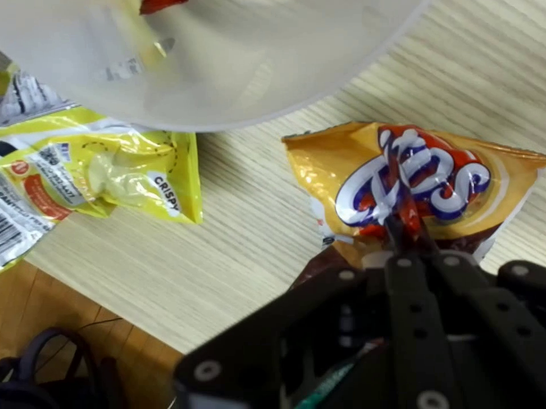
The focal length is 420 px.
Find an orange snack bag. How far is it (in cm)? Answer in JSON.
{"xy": [377, 171], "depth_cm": 15.4}
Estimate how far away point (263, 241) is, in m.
0.250
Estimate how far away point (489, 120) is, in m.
0.203
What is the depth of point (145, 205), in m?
0.214
